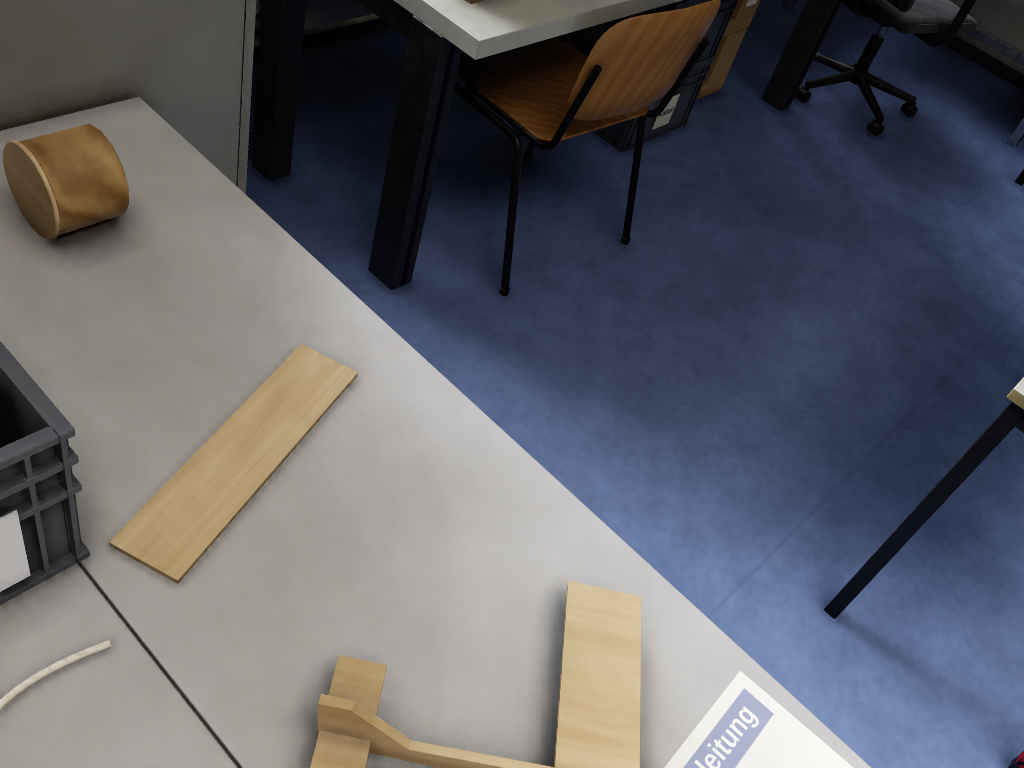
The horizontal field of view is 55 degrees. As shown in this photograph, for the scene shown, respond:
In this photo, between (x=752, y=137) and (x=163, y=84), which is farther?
(x=752, y=137)

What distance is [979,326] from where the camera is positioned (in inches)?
124.03

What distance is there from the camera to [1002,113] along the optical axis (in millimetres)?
4360

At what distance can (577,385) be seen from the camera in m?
2.52

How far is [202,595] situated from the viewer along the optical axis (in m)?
0.82

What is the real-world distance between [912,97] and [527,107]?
7.487ft

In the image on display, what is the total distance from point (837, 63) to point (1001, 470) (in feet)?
6.80

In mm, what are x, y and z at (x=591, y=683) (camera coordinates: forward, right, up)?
(821, 67, -252)

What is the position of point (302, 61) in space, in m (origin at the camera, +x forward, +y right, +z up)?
(3.259, -0.701, 1.079)

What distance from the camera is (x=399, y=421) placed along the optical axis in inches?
39.63

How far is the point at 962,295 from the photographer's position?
3252mm

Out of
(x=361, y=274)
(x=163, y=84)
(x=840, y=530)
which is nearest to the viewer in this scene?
(x=163, y=84)

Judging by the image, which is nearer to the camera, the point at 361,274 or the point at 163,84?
the point at 163,84

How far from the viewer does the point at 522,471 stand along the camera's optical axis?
1001 millimetres

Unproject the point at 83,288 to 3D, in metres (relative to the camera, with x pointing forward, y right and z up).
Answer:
(1.027, -0.452, 0.101)

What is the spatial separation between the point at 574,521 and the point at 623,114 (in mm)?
1865

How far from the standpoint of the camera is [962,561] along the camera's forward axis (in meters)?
2.42

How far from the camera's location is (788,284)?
3053 mm

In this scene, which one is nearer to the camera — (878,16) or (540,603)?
(540,603)

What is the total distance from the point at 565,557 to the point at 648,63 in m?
1.70

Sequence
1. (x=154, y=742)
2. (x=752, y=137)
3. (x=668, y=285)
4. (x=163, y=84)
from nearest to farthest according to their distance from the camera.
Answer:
1. (x=154, y=742)
2. (x=163, y=84)
3. (x=668, y=285)
4. (x=752, y=137)

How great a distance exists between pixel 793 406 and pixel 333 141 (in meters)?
1.58

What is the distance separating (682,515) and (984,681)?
0.76m
